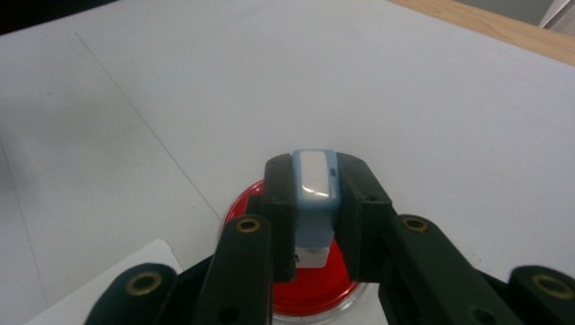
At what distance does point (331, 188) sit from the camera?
88 mm

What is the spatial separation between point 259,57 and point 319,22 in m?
0.087

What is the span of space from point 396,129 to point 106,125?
0.220 m

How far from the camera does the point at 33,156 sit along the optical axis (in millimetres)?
212

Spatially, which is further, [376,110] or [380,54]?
[380,54]

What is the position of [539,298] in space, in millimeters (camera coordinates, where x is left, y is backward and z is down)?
(-45, -53, 24)

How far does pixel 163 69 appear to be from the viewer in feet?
0.893

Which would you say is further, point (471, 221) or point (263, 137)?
point (263, 137)

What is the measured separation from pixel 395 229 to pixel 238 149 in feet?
0.493

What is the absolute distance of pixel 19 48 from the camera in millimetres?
305

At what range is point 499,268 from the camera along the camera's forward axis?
0.145 meters

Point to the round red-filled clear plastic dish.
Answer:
(308, 299)

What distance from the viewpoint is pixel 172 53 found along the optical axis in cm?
28.9

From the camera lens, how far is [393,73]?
0.821ft

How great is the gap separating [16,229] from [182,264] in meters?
0.109

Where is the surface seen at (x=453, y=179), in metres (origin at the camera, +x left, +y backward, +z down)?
(-0.103, -0.180, 0.010)

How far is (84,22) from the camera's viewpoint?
1.102 ft

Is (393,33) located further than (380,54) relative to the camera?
Yes
